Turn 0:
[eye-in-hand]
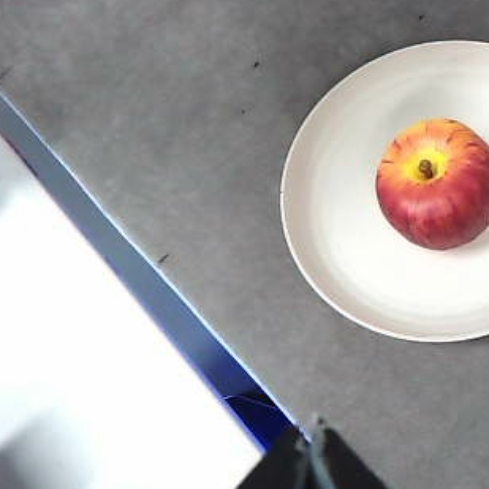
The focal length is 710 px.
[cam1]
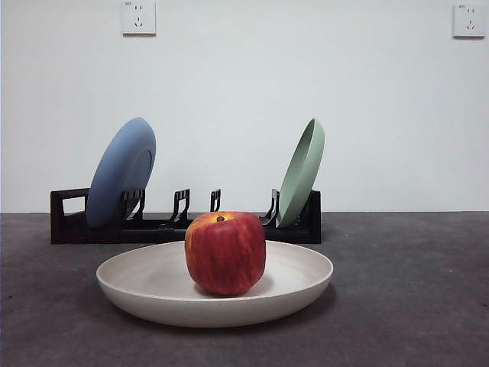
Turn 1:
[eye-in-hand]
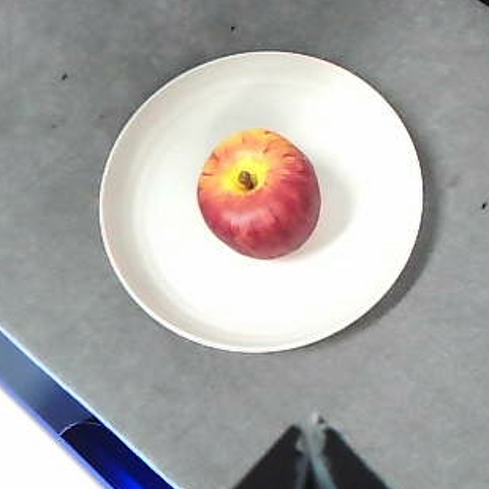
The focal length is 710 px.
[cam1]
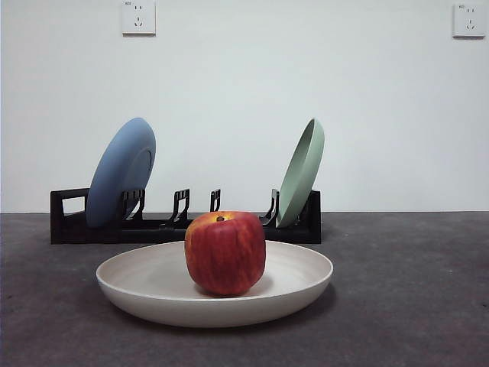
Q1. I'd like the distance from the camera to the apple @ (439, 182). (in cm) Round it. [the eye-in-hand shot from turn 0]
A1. 39 centimeters

